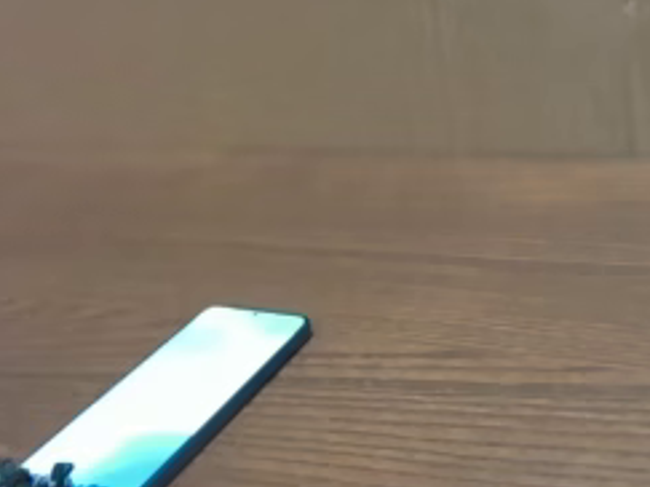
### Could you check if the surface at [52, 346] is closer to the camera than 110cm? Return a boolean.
True

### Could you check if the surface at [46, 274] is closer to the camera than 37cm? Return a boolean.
False

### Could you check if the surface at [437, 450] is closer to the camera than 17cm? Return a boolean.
False

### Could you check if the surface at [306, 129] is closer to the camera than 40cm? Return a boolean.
False

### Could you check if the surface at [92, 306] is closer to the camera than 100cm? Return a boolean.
True

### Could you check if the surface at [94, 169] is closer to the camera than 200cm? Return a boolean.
True

